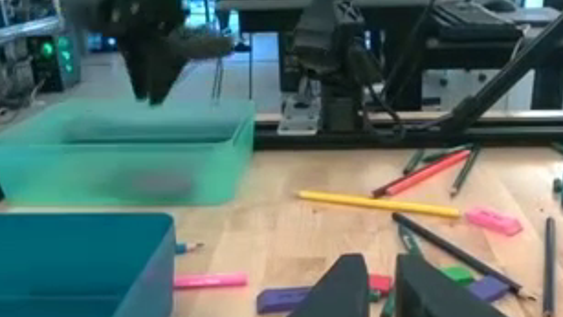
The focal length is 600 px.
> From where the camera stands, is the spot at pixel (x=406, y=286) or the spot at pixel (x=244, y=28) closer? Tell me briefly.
The spot at pixel (x=406, y=286), I think.
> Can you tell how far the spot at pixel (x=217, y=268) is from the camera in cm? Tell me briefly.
48.9 centimeters.
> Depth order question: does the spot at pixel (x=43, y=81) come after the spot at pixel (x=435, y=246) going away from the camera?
yes
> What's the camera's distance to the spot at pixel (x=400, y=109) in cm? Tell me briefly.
112.3 centimeters.
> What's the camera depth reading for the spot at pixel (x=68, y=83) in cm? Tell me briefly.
550.9 centimeters.
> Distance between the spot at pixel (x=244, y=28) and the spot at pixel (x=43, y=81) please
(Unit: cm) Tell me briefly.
Just about 467.1 centimeters.
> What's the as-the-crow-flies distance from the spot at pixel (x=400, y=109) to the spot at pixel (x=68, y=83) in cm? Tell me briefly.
Around 490.8 centimeters.
